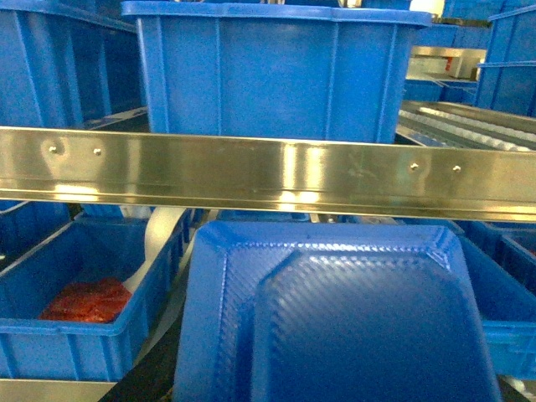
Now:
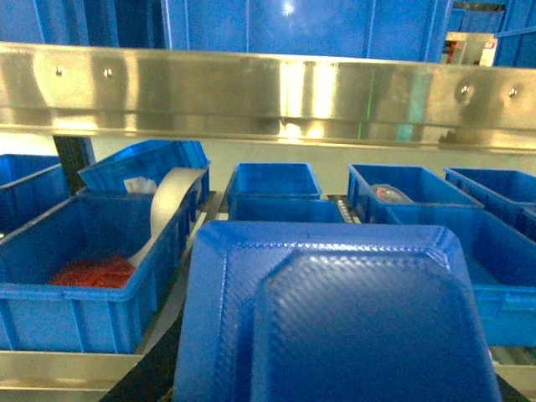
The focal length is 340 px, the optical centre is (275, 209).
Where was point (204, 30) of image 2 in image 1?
[181, 118]
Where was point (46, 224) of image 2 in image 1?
[45, 253]
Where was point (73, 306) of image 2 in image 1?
[68, 340]
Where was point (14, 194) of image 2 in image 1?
[15, 217]
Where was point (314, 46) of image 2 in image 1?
[279, 131]
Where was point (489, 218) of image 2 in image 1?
[468, 245]
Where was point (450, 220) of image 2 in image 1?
hidden
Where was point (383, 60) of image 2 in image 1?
[339, 145]
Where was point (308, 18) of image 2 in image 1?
[272, 108]
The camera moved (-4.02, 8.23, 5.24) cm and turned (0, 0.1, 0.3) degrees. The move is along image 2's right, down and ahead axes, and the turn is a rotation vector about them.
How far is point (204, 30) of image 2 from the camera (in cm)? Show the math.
Match in image 1: (181, 118)
Lens distortion: small
Corrected for the turn = (181, 118) rotated by (0, -0.1, -0.3) degrees = (180, 118)
Parallax in y = 118 - 30 = 88 px
Pixels from centre = 118 - 209 = -91 px
Depth = (focal length * move down - pixels from centre * move ahead) / parallax = (340 * 8.23 - (-91) * 5.24) / 88 = (2798.2 - (-476.84)) / 88 = 3275.04 / 88 = 37.2 cm
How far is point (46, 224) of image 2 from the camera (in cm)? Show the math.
Match in image 1: (45, 253)
Lens distortion: small
Corrected for the turn = (45, 253) rotated by (0, -0.1, -0.3) degrees = (44, 254)
Parallax in y = 254 - 224 = 30 px
Pixels from centre = 254 - 209 = 45 px
Depth = (focal length * move down - pixels from centre * move ahead) / parallax = (340 * 8.23 - 45 * 5.24) / 30 = (2798.2 - 235.8) / 30 = 2562.4 / 30 = 85.4 cm
